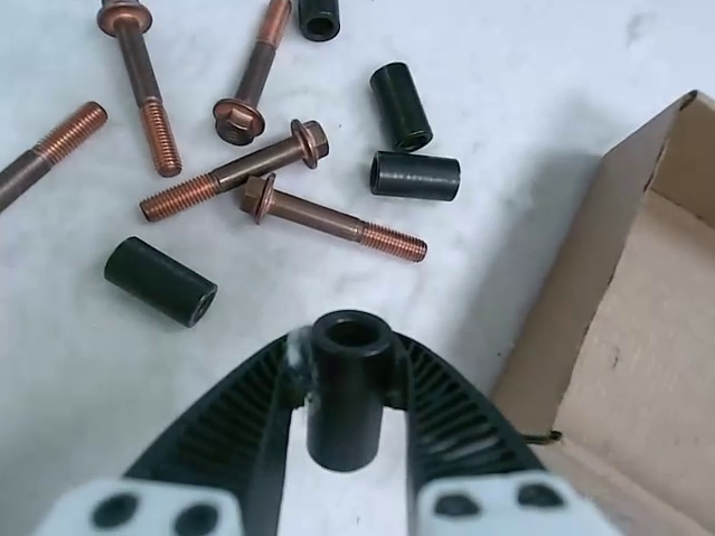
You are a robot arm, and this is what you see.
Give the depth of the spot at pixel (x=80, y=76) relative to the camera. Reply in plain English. 20.6 cm, roughly.
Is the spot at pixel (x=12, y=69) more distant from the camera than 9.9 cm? yes
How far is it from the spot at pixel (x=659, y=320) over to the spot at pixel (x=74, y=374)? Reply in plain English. approx 23.8 cm
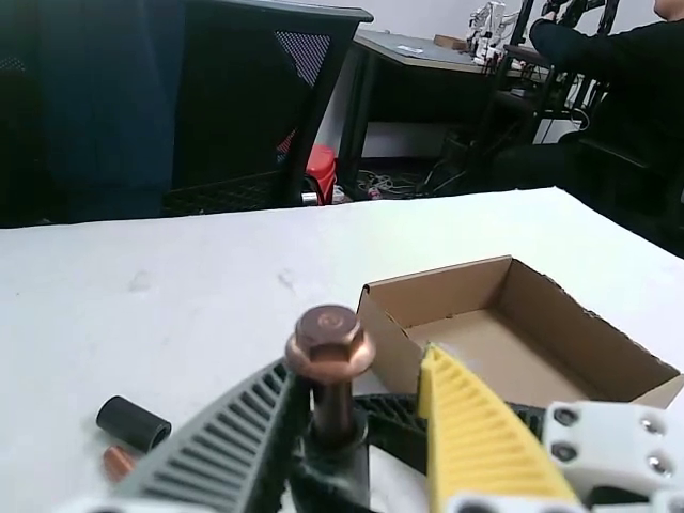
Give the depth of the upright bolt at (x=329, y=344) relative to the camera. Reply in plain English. 11.3 cm, roughly.
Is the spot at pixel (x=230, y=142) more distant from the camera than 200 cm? no
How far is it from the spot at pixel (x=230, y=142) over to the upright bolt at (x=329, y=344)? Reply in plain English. approx 67.5 cm
